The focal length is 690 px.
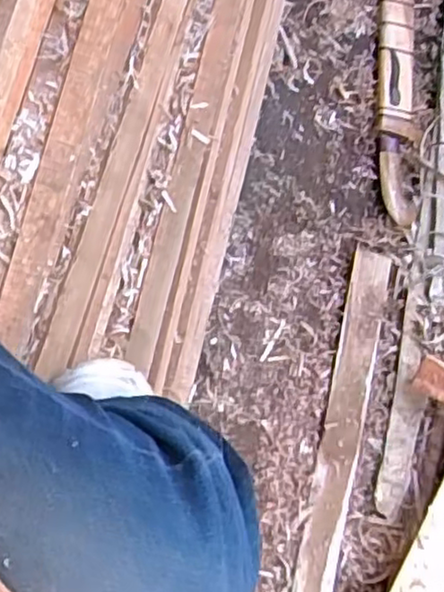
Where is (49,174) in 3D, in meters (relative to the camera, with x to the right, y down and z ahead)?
(-0.162, -0.115, 0.647)

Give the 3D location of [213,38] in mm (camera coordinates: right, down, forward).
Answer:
(-9, -301, 786)

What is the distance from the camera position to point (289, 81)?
977mm

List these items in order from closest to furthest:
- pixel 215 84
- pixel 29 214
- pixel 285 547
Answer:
pixel 29 214
pixel 215 84
pixel 285 547

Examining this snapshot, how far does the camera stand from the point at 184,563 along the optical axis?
0.808ft

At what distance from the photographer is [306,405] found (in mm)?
944

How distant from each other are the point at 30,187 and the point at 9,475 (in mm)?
443

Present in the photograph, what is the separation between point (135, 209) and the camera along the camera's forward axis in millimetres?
735

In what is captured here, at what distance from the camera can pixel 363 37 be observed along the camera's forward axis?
1.045 m

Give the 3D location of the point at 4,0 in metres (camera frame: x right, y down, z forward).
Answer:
(-0.184, -0.251, 0.575)

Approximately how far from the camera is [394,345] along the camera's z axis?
954 mm

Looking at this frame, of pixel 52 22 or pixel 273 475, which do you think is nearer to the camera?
pixel 52 22

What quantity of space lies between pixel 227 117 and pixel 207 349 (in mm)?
293

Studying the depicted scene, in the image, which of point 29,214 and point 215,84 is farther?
point 215,84

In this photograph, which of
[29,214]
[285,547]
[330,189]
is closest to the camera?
[29,214]

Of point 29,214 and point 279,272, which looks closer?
point 29,214

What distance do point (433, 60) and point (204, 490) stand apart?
991 mm

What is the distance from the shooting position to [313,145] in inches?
38.98

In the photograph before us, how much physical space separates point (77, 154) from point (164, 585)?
1.655ft

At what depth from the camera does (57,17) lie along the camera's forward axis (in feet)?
2.243

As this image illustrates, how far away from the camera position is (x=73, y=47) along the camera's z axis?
2.210 feet

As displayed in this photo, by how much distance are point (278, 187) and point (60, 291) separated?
407mm

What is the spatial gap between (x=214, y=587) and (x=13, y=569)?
0.231 ft
